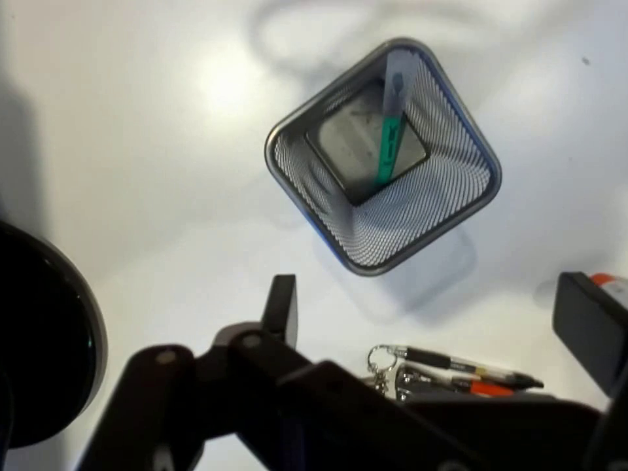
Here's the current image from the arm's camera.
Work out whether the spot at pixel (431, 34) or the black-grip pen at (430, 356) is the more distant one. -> Looks like the black-grip pen at (430, 356).
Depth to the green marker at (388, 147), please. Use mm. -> Looks like 350 mm.
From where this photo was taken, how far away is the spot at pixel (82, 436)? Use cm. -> The spot at pixel (82, 436) sits about 42.8 cm away.
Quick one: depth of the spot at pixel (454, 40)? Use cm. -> Somewhere near 33.0 cm.
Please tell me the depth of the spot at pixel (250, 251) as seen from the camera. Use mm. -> It's about 377 mm away.
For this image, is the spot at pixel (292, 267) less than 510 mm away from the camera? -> yes
